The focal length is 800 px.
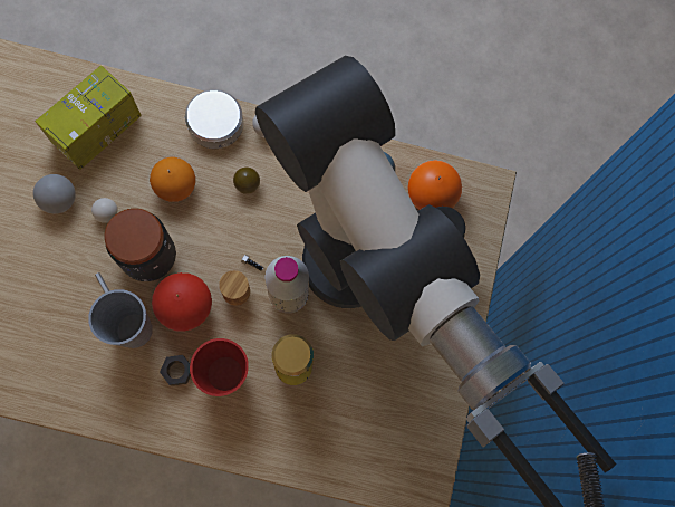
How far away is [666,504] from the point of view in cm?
70.0

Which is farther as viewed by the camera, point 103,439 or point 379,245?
point 103,439

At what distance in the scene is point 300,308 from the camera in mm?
1173

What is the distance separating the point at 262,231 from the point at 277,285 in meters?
0.170

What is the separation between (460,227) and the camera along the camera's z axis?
1.082 meters

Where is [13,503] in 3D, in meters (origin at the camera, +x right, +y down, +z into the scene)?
(-0.671, 0.518, 1.711)

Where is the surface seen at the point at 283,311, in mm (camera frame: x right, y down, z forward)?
(-76, 82, 1157)

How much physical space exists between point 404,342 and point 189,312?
12.21 inches

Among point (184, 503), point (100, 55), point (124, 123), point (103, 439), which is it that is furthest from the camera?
point (100, 55)

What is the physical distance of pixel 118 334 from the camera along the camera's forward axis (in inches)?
45.32

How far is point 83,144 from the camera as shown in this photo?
1165 millimetres

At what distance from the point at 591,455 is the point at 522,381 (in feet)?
0.319

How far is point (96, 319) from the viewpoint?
3.509ft

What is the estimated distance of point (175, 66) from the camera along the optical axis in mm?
1976

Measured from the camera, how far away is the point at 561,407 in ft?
2.652

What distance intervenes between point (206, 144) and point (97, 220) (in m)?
0.193

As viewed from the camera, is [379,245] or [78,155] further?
[78,155]
